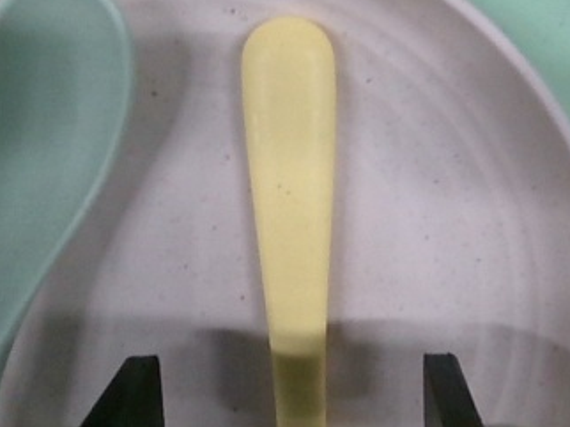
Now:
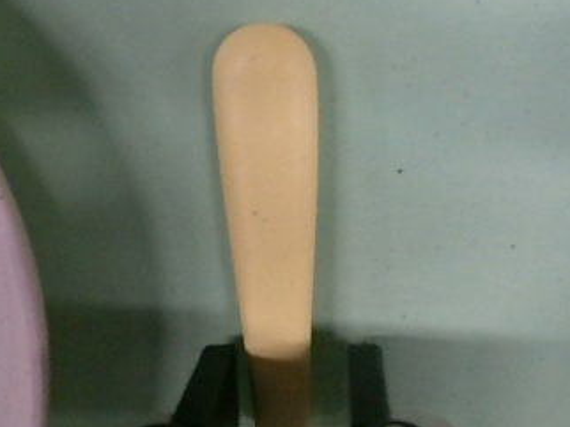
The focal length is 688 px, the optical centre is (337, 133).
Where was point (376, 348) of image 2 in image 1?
on the gripper
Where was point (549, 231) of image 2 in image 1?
out of view
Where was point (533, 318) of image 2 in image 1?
out of view
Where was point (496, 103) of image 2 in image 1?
out of view
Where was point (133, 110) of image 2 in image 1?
out of view
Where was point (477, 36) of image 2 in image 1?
out of view
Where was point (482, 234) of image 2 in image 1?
out of view
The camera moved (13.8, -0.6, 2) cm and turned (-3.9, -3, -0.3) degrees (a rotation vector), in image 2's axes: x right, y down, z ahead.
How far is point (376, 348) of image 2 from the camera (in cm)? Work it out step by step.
In image 1: it moves with the camera, so can't triangulate
Estimated depth: about 15.6 cm
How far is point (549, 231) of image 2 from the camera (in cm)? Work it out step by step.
In image 1: out of view, so can't triangulate
Estimated depth: about 15.2 cm
